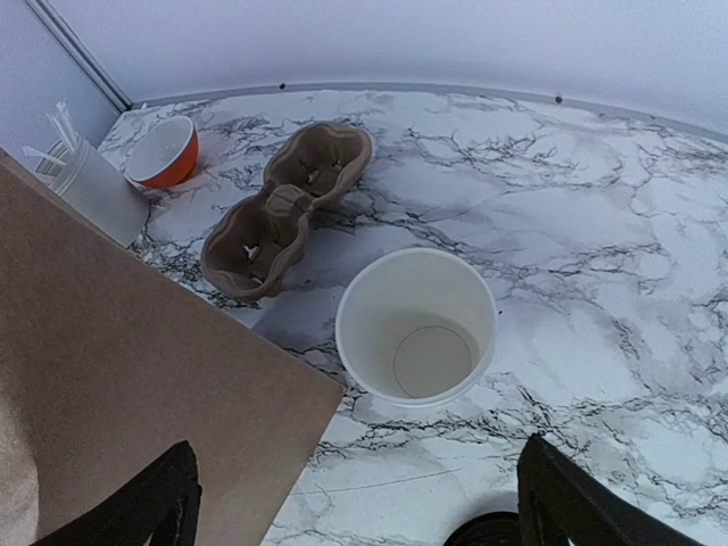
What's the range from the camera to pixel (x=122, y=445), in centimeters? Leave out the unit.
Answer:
12.6
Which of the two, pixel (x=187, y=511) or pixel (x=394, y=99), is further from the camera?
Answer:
pixel (x=394, y=99)
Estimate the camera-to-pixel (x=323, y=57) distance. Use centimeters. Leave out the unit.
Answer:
51.0
